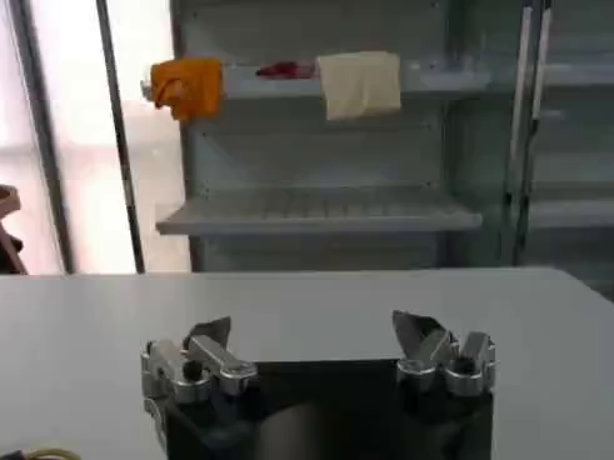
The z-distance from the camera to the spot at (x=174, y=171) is 1.7 m.
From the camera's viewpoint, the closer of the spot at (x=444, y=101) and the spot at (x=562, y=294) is the spot at (x=562, y=294).
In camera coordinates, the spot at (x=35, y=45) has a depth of 1.7 m.
